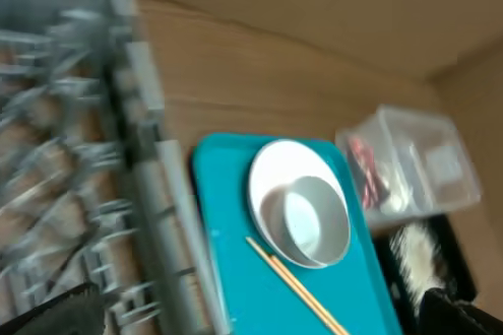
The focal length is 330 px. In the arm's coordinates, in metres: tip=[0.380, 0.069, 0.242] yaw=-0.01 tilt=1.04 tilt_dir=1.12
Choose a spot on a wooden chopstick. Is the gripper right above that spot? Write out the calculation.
Wooden chopstick: pixel (272, 260)
Going straight down, the gripper lands at: (88, 321)
Error right in the image ≈ 0.201 m
Error up in the image ≈ 0.081 m
Image right, in the arm's axes = (cos(yaw), sin(yaw)) = (cos(-0.01), sin(-0.01)) = (1.000, -0.010)
Image up, in the arm's axes = (-sin(yaw), cos(yaw)) = (0.010, 1.000)
Move = error right × image right + error up × image up = 0.201 × (1.000, -0.010) + 0.081 × (0.010, 1.000) = (0.202, 0.079) m
Goal = tip + move = (0.380, 0.069) + (0.202, 0.079) = (0.582, 0.148) m
Length of the move = √(0.202² + 0.079²) = 0.217 m
Lined up (within 0.02 m)? 0.217 ≥ 0.02, so no
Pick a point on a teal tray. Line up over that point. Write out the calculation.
Teal tray: pixel (280, 334)
Going straight down, the gripper lands at: (88, 321)
Error right in the image ≈ 0.216 m
Error up in the image ≈ -0.006 m
Image right, in the arm's axes = (cos(yaw), sin(yaw)) = (cos(-0.01), sin(-0.01)) = (1.000, -0.010)
Image up, in the arm's axes = (-sin(yaw), cos(yaw)) = (0.010, 1.000)
Move = error right × image right + error up × image up = 0.216 × (1.000, -0.010) + (-0.006) × (0.010, 1.000) = (0.216, -0.008) m
Goal = tip + move = (0.380, 0.069) + (0.216, -0.008) = (0.596, 0.061) m
Length of the move = √(0.216² + (-0.008)²) = 0.216 m
Lined up before moving (within 0.02 m)? 0.216 ≥ 0.02, so no
